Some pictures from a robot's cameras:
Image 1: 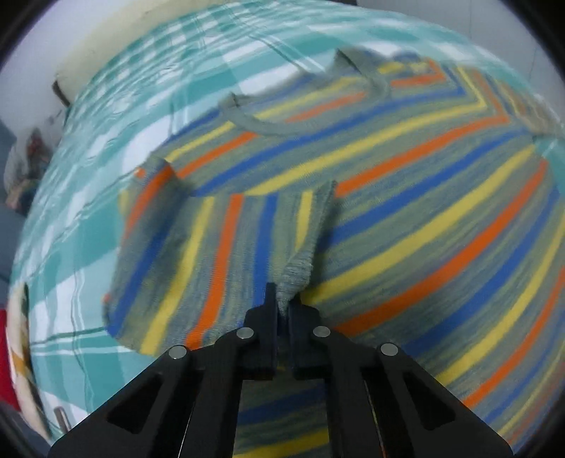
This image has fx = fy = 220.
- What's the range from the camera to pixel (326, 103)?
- 17.3 centimeters
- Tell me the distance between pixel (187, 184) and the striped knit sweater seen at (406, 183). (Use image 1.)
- 16.8 centimeters
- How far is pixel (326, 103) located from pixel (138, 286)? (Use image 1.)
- 21.4 centimeters
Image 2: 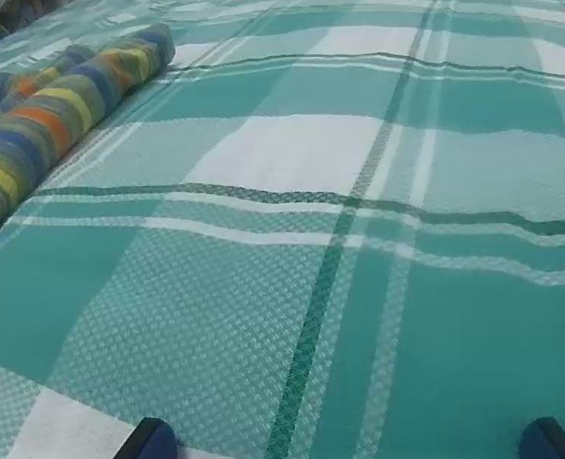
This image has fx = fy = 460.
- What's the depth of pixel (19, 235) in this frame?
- 17.6 centimeters
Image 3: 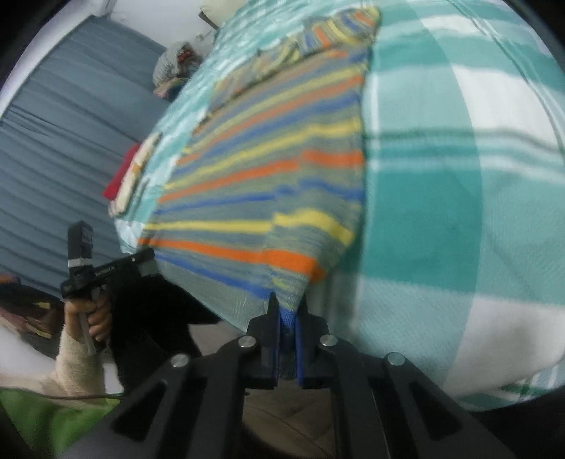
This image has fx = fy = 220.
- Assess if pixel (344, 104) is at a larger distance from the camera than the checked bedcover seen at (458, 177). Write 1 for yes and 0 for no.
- 1
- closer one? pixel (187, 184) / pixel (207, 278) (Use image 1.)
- Pixel (207, 278)
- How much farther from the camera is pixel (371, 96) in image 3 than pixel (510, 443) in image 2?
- 5.9 centimeters
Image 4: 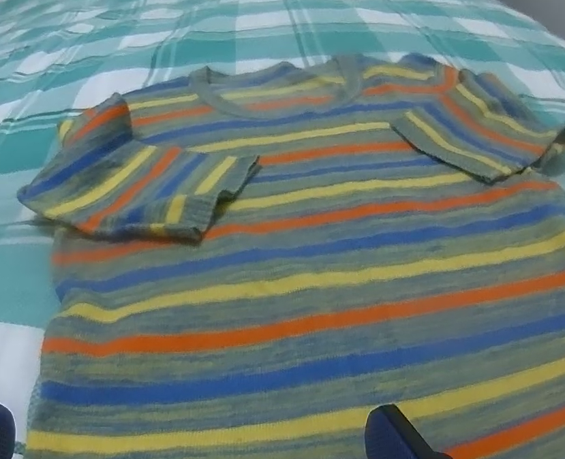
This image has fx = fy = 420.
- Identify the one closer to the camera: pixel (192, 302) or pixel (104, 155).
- Pixel (192, 302)
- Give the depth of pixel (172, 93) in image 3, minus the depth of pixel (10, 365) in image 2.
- 152.2 centimeters
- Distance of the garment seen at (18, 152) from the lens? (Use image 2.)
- 21.6 centimeters
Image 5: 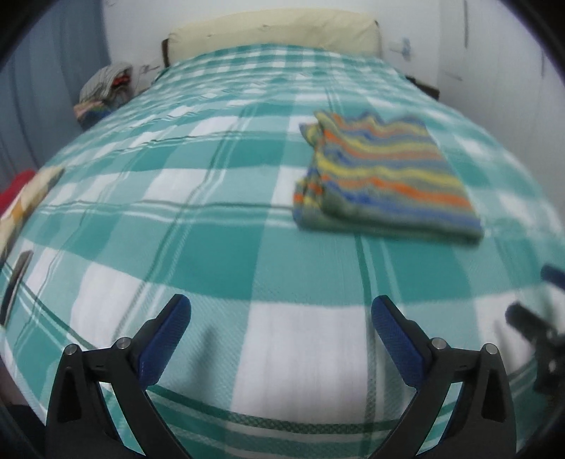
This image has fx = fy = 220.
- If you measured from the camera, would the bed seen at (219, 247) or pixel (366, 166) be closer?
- The bed seen at (219, 247)
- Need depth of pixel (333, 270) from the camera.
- 14.9 centimeters
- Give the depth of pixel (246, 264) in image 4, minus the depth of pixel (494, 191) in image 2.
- 9.2 centimeters
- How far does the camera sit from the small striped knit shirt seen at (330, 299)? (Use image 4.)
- 22.4 centimeters
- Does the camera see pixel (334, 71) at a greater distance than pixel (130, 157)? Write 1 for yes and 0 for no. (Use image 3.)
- 0
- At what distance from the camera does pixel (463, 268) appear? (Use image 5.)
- 13.6 centimeters
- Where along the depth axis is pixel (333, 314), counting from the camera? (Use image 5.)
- 12.8 centimeters
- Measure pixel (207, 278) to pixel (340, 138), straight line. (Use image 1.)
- 13.8 centimeters
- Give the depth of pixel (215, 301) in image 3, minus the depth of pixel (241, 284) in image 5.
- 3.5 centimeters
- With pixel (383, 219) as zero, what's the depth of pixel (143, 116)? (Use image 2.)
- 11.4 centimeters
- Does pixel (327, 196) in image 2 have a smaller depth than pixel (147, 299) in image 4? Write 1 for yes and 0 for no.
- 1
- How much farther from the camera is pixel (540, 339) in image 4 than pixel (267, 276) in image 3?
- 5.3 centimeters
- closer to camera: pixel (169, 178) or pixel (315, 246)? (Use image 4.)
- Pixel (315, 246)
